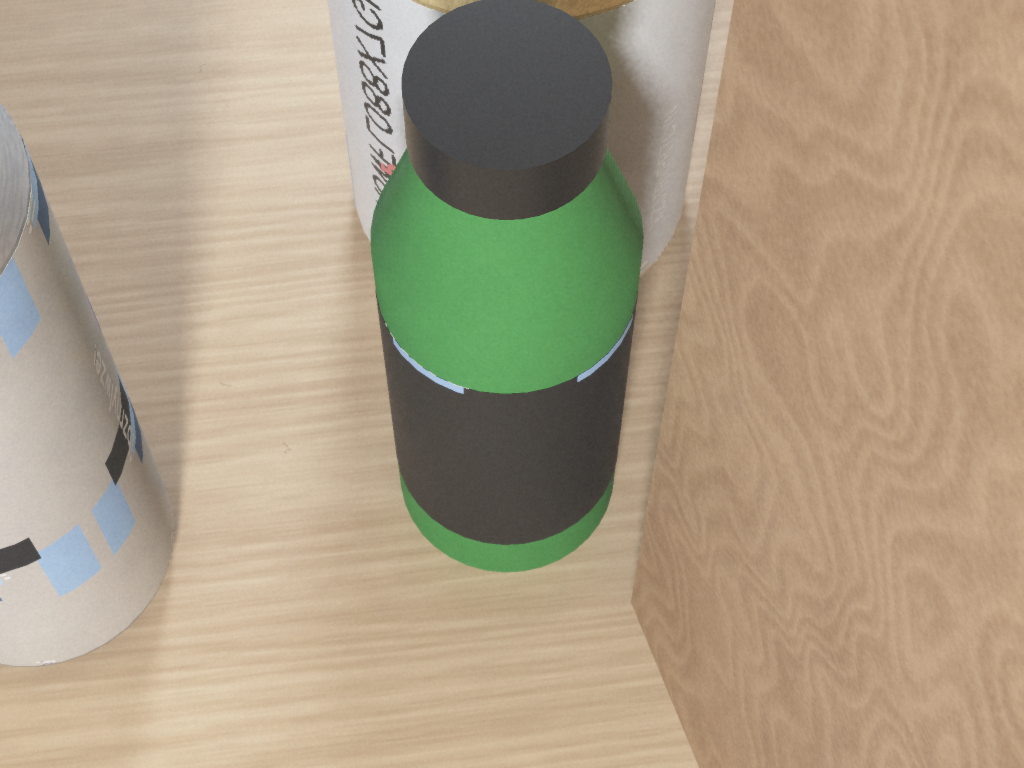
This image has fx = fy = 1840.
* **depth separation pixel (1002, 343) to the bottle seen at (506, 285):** 5 inches.
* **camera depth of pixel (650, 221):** 15 inches.
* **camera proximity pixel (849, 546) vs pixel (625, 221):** Pixel (849, 546).
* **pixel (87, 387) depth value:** 12 inches.
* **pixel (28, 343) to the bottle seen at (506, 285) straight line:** 3 inches.
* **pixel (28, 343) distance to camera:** 11 inches.
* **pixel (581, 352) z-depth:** 12 inches.
